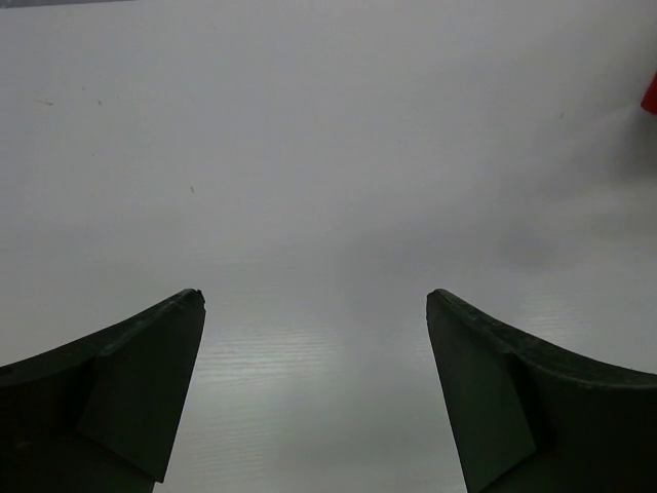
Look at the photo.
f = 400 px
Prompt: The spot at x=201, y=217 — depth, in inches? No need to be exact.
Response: approximately 14 inches

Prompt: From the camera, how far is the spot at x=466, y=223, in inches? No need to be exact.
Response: approximately 14 inches

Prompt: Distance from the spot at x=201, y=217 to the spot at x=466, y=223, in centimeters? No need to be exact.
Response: approximately 24 centimeters

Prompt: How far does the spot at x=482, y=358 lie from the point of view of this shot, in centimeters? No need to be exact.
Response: approximately 10 centimeters

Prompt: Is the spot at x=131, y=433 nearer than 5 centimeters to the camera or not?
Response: no

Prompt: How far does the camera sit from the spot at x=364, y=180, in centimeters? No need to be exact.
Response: approximately 37 centimeters

